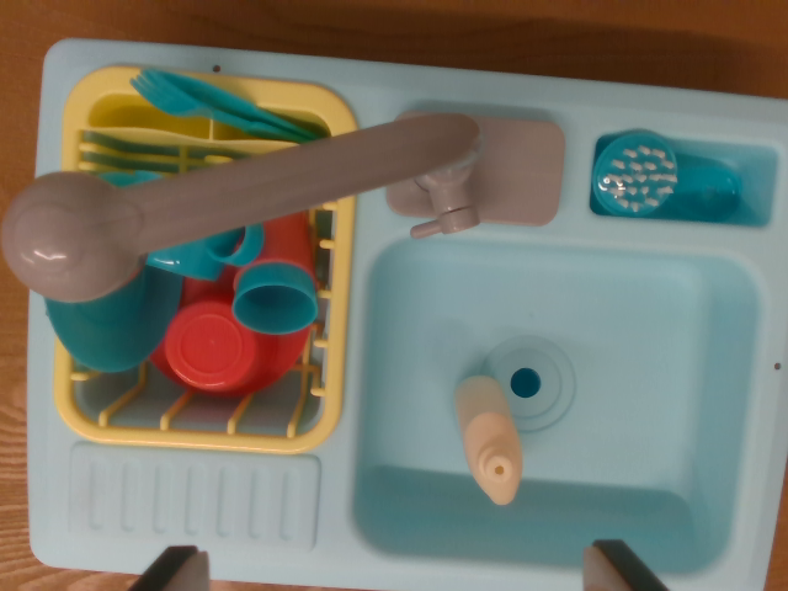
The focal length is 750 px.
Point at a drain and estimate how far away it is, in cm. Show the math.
Pixel: (530, 366)
Opposite edges: (512, 340), (557, 419)
Span in pixels = sqrt((557 - 512)^2 + (419 - 340)^2) = 91 px
True span: about 5.5 cm
Distance = focal length * true span / span in pixels = 750 * 5.5 / 91 = 45.3 cm
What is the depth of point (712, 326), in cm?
43.6
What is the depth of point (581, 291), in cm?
44.7
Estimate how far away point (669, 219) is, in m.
0.39
